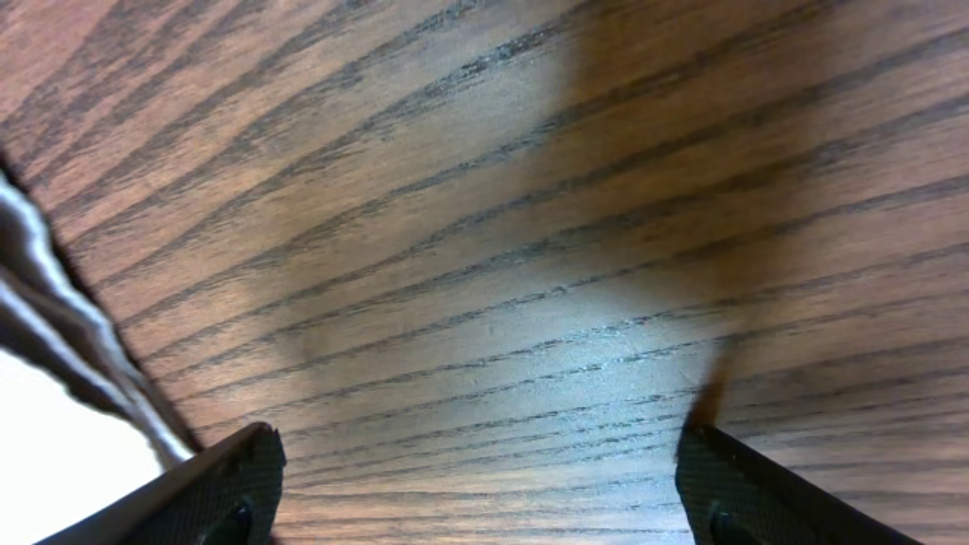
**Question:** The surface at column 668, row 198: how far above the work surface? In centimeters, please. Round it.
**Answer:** Approx. 0 cm.

